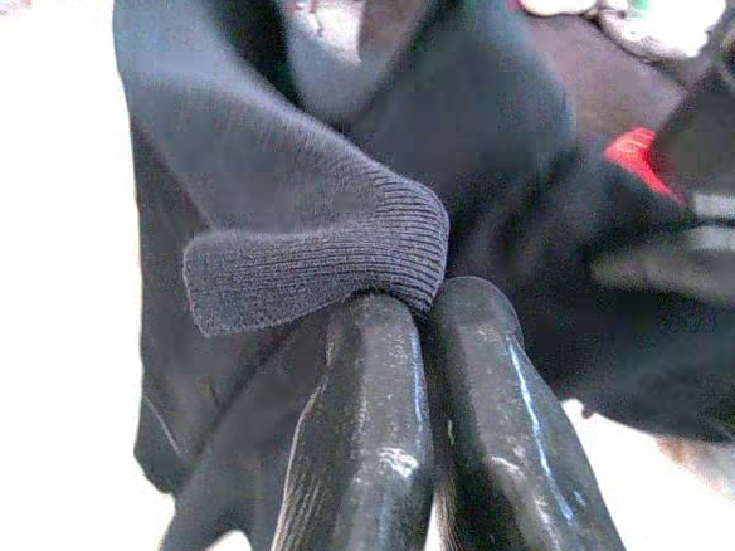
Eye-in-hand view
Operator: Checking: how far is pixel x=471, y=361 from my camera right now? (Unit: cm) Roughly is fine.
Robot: Approximately 6 cm.
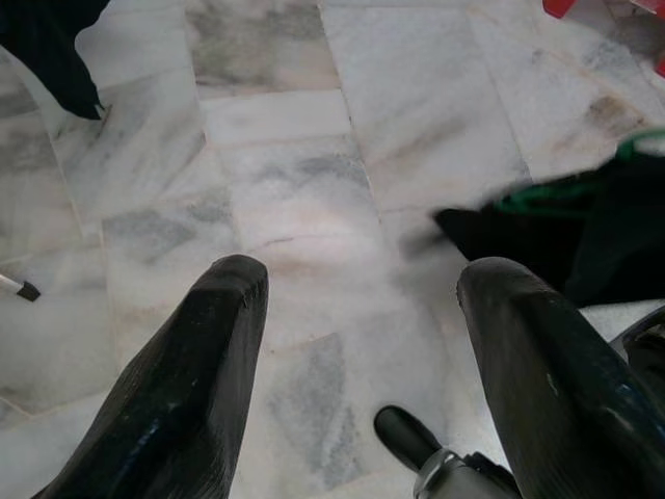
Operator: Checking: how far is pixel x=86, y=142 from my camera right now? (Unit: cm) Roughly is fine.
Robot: Approximately 86 cm.
